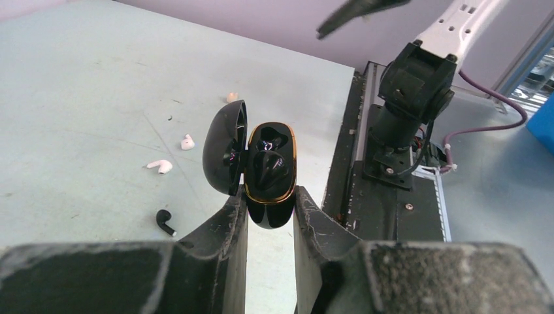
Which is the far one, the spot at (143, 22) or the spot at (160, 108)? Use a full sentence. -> Looking at the spot at (143, 22) and the spot at (160, 108), the one further back is the spot at (143, 22).
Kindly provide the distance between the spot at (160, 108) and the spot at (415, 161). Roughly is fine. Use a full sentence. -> In the real scene, the spot at (160, 108) and the spot at (415, 161) are separated by 40 cm, point to point.
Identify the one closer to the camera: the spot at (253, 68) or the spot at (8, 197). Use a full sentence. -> Looking at the spot at (253, 68) and the spot at (8, 197), the camera sits closer to the spot at (8, 197).
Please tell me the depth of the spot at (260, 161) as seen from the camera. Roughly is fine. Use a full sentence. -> The camera is separated from the spot at (260, 161) by 12 cm.
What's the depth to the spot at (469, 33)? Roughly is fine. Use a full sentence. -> The spot at (469, 33) sits 34 cm from the camera.
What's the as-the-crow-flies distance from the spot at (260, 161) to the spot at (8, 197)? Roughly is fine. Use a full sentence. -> The Euclidean distance from the spot at (260, 161) to the spot at (8, 197) measures 33 cm.
